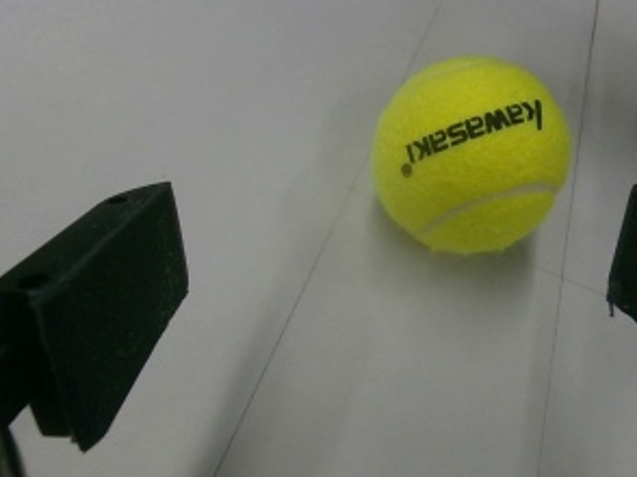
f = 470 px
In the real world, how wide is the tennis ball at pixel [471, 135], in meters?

0.06

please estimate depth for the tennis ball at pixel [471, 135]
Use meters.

0.14

